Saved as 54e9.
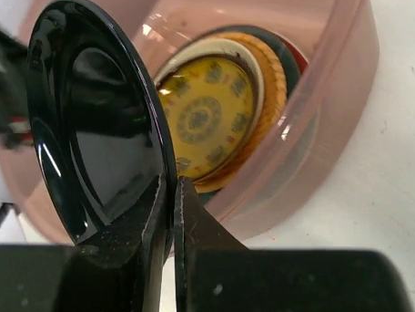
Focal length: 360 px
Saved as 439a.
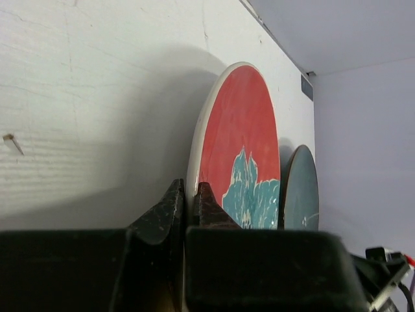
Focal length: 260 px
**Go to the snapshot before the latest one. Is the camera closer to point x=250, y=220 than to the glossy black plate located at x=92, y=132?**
no

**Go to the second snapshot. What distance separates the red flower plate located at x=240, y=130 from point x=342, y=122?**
Around 0.498 meters, point to point.

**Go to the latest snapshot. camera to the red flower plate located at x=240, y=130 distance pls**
I'd say 0.219 meters.

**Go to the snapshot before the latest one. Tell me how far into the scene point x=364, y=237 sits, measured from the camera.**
Roughly 0.301 meters from the viewpoint.

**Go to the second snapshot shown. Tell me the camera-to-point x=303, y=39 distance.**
About 0.459 meters from the camera.

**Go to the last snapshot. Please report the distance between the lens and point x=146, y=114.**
Close to 0.160 meters.

